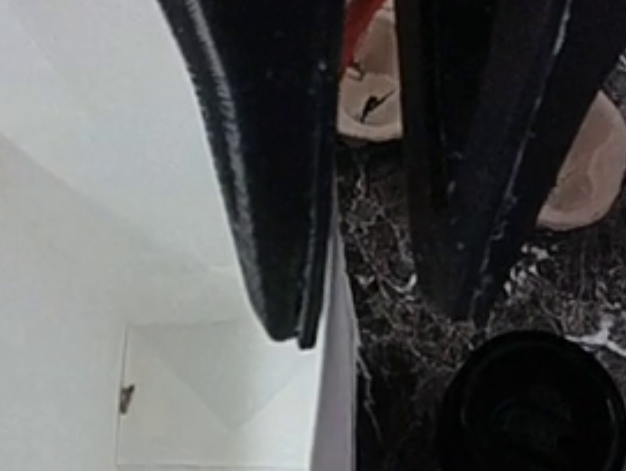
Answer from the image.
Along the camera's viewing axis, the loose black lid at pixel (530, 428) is 14 inches out.
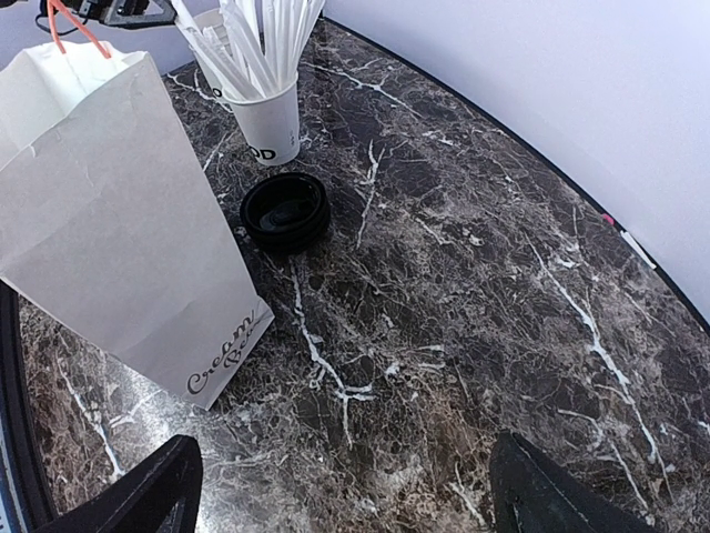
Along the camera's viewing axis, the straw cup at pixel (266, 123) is 16 inches out.
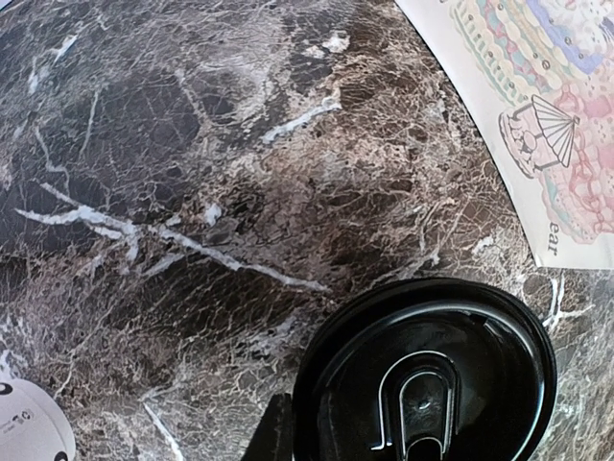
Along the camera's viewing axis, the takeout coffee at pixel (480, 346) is 4 inches out.
